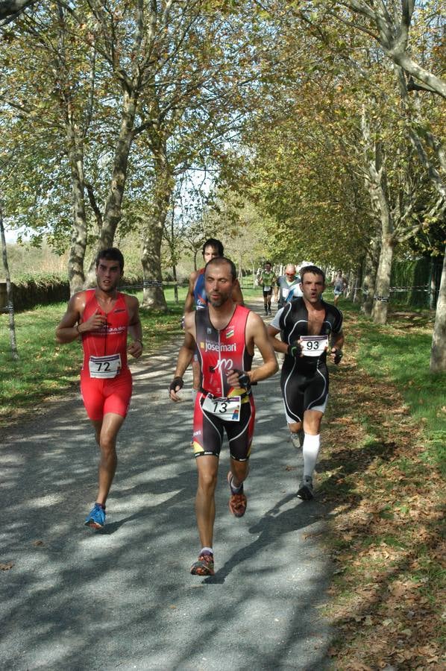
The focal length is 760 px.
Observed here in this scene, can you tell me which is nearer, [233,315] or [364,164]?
[233,315]

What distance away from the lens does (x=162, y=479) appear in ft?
22.8

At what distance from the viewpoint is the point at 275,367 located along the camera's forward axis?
16.7ft

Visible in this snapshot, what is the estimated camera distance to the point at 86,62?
56.2ft

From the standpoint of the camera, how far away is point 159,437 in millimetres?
8648

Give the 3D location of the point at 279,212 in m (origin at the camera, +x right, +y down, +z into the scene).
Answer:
(2.42, -5.31, 32.56)

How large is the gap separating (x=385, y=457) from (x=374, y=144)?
19186mm

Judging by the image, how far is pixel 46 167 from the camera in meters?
22.6

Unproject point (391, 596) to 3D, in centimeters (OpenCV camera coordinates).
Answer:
(102, 158, 457)

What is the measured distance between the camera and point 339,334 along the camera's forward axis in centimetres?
704

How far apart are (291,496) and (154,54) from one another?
42.0 ft

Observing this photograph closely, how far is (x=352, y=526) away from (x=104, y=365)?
228cm

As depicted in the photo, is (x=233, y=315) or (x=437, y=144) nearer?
(x=233, y=315)

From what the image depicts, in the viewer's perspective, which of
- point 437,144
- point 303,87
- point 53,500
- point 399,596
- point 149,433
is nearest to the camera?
point 399,596

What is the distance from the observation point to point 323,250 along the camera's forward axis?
3706 cm

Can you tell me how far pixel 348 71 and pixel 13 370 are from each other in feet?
36.4

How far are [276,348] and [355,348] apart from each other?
12.6m

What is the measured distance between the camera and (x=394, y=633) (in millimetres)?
4105

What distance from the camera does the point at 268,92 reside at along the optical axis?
824 inches

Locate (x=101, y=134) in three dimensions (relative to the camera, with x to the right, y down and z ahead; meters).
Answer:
(-3.41, -5.65, 21.28)

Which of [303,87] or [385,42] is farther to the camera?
[303,87]

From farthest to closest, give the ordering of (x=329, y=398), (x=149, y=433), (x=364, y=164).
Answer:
(x=364, y=164) → (x=329, y=398) → (x=149, y=433)

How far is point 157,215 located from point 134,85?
435cm
